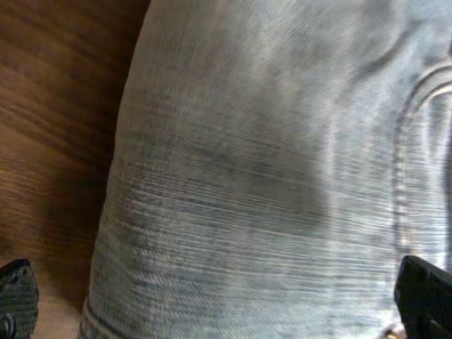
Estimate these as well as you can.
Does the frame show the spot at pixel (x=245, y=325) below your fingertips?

yes

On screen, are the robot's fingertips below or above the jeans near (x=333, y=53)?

below

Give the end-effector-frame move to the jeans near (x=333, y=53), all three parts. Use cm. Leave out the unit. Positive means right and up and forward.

3.6, 4.8, 4.5

